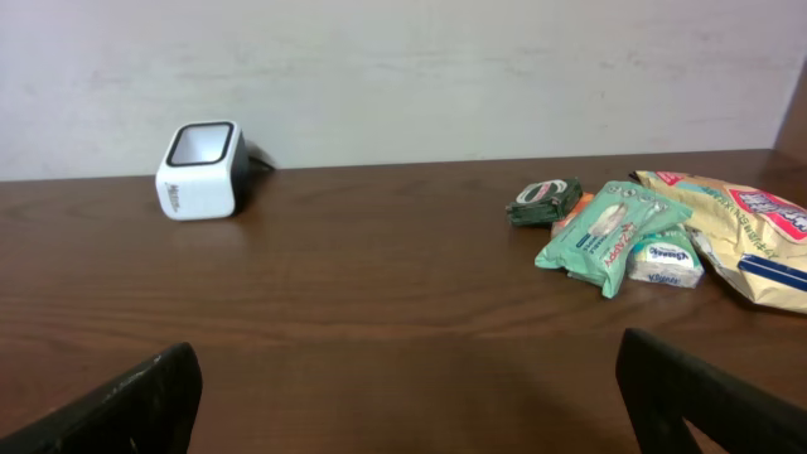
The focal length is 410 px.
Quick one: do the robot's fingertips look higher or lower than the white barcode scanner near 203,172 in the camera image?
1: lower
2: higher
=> 1
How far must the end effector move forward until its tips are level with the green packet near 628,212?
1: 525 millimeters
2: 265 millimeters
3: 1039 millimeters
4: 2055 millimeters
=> 2
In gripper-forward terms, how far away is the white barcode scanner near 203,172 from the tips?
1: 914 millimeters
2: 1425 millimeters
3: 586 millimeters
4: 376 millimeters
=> 4
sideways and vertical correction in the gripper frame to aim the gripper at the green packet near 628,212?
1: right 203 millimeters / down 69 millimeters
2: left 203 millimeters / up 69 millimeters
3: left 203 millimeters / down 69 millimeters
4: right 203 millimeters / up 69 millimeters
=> 1
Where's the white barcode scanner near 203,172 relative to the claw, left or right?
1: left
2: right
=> 1
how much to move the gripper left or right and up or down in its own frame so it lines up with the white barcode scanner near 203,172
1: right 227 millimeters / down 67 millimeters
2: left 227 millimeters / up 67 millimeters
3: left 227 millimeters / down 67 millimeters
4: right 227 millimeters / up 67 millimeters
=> 3
